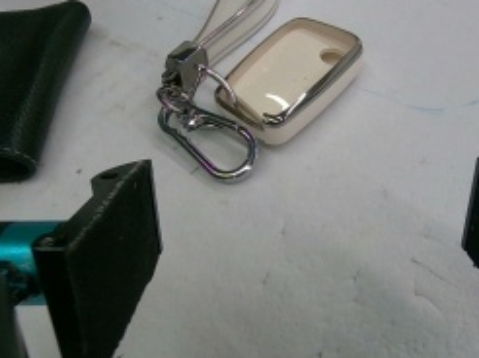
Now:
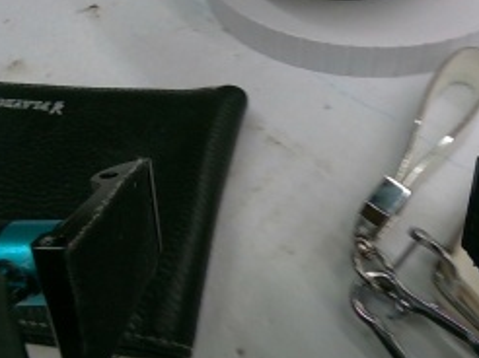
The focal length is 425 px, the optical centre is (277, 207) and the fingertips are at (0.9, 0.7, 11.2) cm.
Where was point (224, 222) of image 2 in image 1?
[70, 96]
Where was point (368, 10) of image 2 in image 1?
out of view
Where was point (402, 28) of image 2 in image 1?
out of view
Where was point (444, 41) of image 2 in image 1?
out of view
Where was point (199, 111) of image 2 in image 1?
[46, 17]
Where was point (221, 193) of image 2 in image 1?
[64, 71]
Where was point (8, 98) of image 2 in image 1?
out of view
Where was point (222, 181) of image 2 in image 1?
[68, 67]
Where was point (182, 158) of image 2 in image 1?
[29, 46]
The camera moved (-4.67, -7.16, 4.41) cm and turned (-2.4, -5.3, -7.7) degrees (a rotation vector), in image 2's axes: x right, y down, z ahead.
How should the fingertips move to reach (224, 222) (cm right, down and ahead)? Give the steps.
Match in image 1: (70, 96)
Lens distortion: small
Without the rotation = (70, 96) rotated by (2.4, 5.3, 7.7) degrees = (131, 58)
Parallax in y = 58 - 222 = -164 px
Pixels from centre = 58 - 207 = -149 px
Depth = (focal length * move down - pixels from centre * move ahead) / parallax = (425 * (-7.16) - (-149) * 4.41) / (-164) = (-3043 - (-657.09)) / (-164) = -2385.91 / (-164) = 14.5 cm
Right of the camera = (x - centre x) * depth / focal length = (224 - 277) * 14.5 / 425 = -1.8 cm
Down from the camera = (y - centre y) * depth / focal length = (222 - 207) * 14.5 / 425 = 0.5 cm
From the fingertips = (right, down, depth) - fingertips = (-1.8, 0.5, 14.5) - (0.9, 0.7, 11.2) = (-2.7, -0.2, 3.3) cm
Between the fingers? no
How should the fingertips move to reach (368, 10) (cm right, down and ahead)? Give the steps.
Match in image 1: out of view, so can't triangulate
Depth ≈ 18.5 cm
Right of the camera = (x - centre x) * depth / focal length = (368 - 277) * 18.5 / 425 = 4.0 cm
Down from the camera = (y - centre y) * depth / focal length = (10 - 207) * 18.5 / 425 = -8.6 cm
From the fingertips = (right, down, depth) - fingertips = (4.0, -8.6, 18.5) - (0.9, 0.7, 11.2) = (3.1, -9.3, 7.3) cm
Between the fingers? no
